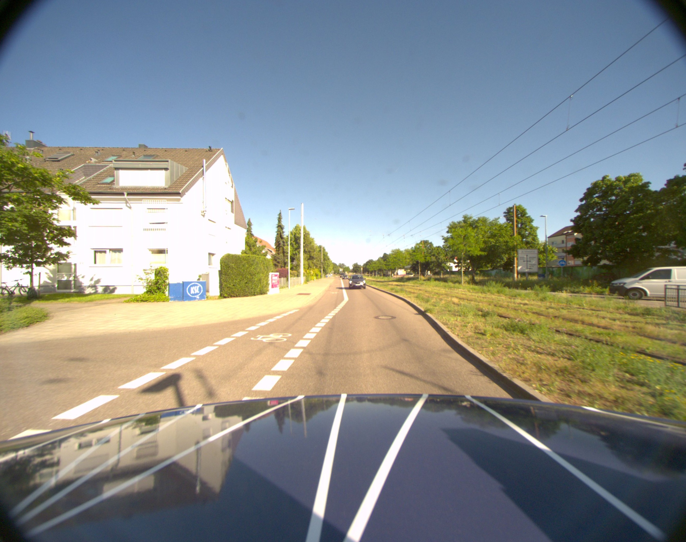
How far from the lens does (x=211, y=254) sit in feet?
65.1

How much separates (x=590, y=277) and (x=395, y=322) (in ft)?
115

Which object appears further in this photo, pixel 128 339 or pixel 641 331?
pixel 641 331

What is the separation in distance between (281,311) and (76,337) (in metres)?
6.52

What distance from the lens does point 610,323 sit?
8443mm

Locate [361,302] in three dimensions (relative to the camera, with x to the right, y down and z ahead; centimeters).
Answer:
(119, 193, 1627)

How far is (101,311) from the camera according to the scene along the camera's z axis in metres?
10.3

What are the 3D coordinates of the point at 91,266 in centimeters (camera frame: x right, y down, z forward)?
(-1736, -48, 1657)

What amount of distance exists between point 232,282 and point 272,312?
16.0ft

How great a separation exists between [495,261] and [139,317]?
120ft

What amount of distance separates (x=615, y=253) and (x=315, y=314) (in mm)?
32170

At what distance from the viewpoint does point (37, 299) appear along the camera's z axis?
40.9ft

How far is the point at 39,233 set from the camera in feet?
29.5

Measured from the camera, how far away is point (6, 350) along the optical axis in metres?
5.80

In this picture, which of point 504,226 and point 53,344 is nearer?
point 53,344

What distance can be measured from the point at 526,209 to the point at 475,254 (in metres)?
23.1

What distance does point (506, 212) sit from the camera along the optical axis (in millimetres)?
38022

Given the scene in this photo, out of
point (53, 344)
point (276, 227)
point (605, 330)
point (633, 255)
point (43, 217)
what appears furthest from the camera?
point (276, 227)

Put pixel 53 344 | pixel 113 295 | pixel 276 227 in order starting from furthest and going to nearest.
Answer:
pixel 276 227, pixel 113 295, pixel 53 344

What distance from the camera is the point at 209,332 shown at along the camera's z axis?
7.40 metres

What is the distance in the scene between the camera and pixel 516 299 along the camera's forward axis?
15.1 meters

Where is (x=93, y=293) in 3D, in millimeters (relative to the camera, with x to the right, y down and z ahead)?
(-17250, 1374, 16535)

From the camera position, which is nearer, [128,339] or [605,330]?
[128,339]
